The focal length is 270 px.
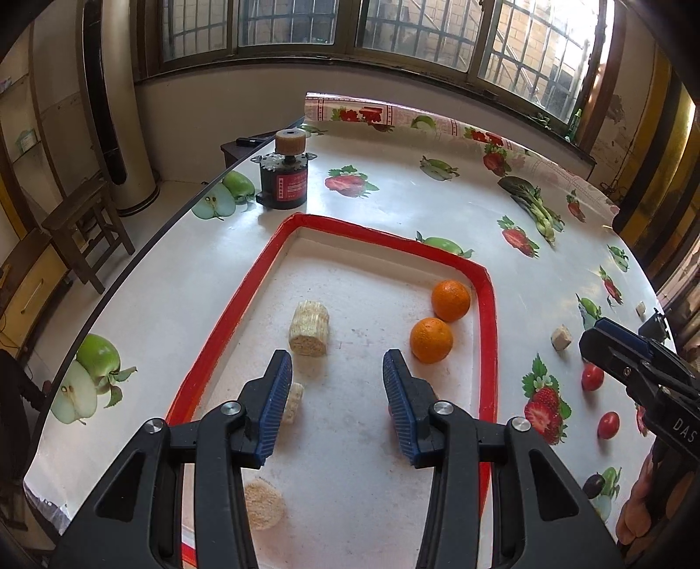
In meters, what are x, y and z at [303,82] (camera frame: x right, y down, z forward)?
(-0.159, -0.995, 1.029)

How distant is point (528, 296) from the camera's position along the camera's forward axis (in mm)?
264

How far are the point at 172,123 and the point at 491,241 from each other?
1.90m

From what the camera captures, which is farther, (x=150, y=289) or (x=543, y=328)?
(x=543, y=328)

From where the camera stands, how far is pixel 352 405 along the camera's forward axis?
178 mm

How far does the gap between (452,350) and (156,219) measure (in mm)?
1813

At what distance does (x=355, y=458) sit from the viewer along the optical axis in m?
0.15

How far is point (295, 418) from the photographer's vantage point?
0.553 feet

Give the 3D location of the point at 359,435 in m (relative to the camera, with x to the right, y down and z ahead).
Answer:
(0.016, 0.102, 0.165)

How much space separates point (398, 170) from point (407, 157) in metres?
0.07

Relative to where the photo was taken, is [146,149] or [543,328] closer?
[543,328]

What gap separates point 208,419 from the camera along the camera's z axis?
0.07 m

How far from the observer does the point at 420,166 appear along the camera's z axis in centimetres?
43.3

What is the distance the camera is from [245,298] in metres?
0.20

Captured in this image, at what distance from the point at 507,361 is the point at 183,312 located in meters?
0.30

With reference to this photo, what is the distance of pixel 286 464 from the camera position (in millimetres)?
147

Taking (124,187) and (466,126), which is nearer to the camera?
(466,126)

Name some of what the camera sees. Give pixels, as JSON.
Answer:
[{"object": "barred windows", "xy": [332, 26]}]
